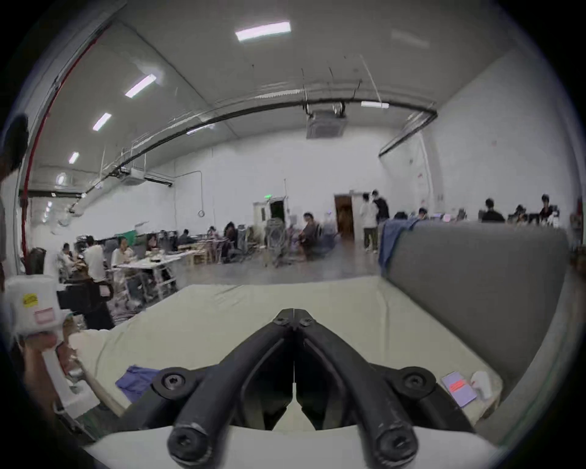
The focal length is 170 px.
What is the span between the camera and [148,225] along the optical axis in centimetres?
799.1

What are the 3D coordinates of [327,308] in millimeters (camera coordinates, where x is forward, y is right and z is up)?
(1060, 225, -482)

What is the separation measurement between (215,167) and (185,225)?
3354 millimetres

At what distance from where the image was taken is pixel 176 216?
789.0 cm

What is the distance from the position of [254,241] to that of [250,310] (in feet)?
17.98

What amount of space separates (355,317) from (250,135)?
8.59 metres

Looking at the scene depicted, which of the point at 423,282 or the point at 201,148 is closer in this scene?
the point at 423,282

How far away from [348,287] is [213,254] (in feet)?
16.87

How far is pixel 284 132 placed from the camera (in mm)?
7173

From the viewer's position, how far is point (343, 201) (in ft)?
23.88

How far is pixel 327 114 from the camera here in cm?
339.6

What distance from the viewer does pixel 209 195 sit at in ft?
25.22

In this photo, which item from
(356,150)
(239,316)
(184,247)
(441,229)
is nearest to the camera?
(441,229)

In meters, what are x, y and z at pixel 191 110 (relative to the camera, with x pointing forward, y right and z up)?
(4.067, -3.303, 4.028)

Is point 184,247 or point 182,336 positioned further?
point 184,247

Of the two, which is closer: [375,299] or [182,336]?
[182,336]

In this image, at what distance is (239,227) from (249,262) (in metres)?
1.09

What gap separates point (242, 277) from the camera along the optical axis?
143.46 inches

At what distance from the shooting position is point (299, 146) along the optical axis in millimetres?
7189

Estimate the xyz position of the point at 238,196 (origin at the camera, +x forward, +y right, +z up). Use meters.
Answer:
(7.599, -2.513, 1.741)

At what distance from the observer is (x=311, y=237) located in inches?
183.48

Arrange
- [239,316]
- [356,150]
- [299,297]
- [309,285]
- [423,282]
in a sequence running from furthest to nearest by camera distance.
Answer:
[356,150], [309,285], [299,297], [239,316], [423,282]

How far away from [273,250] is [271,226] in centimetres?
58.6
